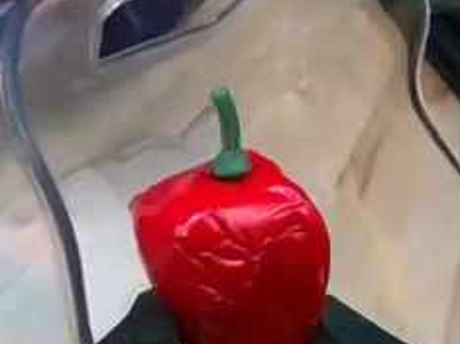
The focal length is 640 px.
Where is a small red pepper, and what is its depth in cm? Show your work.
Location: (232, 238)
Edge pixels: (147, 274), (307, 197)
Size in the image = √((307 − 147)² + (274 − 197)²) = 178 px
Actual size ≈ 2.6 cm
Depth = focal length × actual size / size in the image = 640 × 2.6 / 178 = 9.3 cm
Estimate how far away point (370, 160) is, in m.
0.348
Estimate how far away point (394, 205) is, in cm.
34.5
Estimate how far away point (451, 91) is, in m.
0.450
